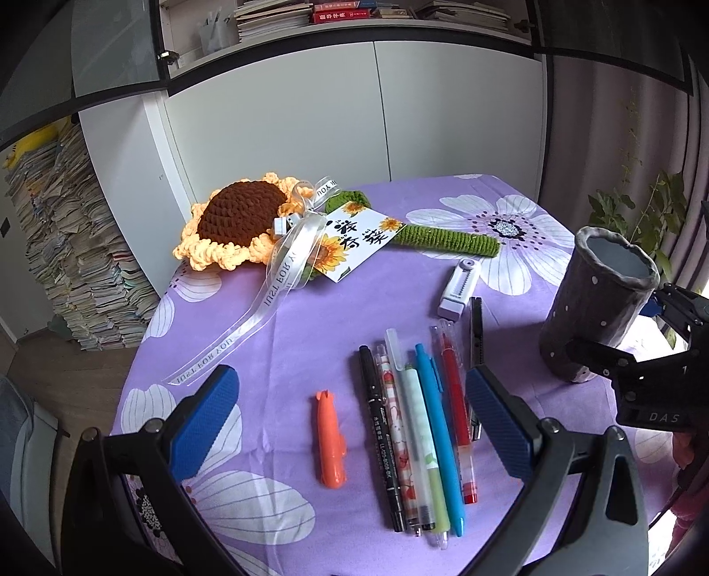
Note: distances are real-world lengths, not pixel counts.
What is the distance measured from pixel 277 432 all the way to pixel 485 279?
0.763ft

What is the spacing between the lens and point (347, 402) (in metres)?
0.18

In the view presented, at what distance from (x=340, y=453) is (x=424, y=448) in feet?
0.17

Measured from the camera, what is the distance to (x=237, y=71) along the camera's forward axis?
0.42 meters

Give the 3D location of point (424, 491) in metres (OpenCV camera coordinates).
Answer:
(0.039, 0.114, 0.119)

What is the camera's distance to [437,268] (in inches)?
10.86

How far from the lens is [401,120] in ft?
1.85

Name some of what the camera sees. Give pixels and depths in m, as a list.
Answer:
- orange marker (330, 439): 0.150 m
- crocheted sunflower (239, 226): 0.298 m
- white correction tape (459, 295): 0.223 m

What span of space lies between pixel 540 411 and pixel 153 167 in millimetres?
788

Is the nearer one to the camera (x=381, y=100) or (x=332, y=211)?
(x=332, y=211)

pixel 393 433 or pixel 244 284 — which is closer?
pixel 393 433

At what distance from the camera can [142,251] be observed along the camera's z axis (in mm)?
596

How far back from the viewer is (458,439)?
143mm

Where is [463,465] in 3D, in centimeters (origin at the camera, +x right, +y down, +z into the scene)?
(6.6, 10.7, 13.1)

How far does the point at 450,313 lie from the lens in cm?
21.7

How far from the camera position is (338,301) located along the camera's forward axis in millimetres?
257

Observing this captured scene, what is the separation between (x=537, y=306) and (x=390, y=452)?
0.19 metres
